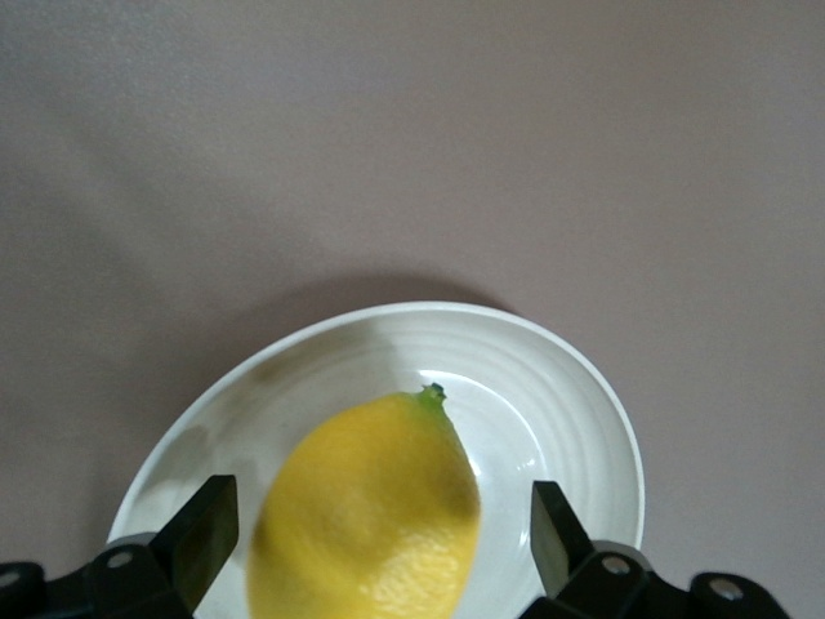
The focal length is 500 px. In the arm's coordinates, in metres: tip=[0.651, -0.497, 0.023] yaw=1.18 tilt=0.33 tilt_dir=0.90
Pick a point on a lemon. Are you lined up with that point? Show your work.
Lemon: pixel (365, 534)
Spot straight below the gripper: (385, 504)
Error right in the picture ≈ -0.012 m
Error up in the picture ≈ 0.007 m, after correcting for the viewing angle (in raw pixels, the point is below the landing spot)
Picture right, in the arm's axes = (cos(yaw), sin(yaw)) = (cos(1.18), sin(1.18)) = (0.381, 0.925)
Picture up, in the arm's axes = (-sin(yaw), cos(yaw)) = (-0.925, 0.381)
Move = error right × picture right + error up × picture up = -0.012 × (0.381, 0.925) + 0.007 × (-0.925, 0.381) = (-0.011, -0.008) m
Goal = tip + move = (0.651, -0.497) + (-0.011, -0.008) = (0.640, -0.505) m
Length of the move = √((-0.011)² + (-0.008)²) = 0.014 m
Lined up (within 0.02 m)? 0.014 < 0.02, so yes
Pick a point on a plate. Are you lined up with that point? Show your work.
Plate: pixel (534, 413)
Spot straight below the gripper: (385, 504)
Error right in the picture ≈ 0.064 m
Error up in the picture ≈ 0.017 m
Picture right, in the arm's axes = (cos(yaw), sin(yaw)) = (cos(1.18), sin(1.18)) = (0.381, 0.925)
Picture up, in the arm's axes = (-sin(yaw), cos(yaw)) = (-0.925, 0.381)
Move = error right × picture right + error up × picture up = 0.064 × (0.381, 0.925) + 0.017 × (-0.925, 0.381) = (0.009, 0.066) m
Goal = tip + move = (0.651, -0.497) + (0.009, 0.066) = (0.660, -0.431) m
Length of the move = √(0.009² + 0.066²) = 0.067 m
Lined up (within 0.02 m)? 0.067 ≥ 0.02, so no
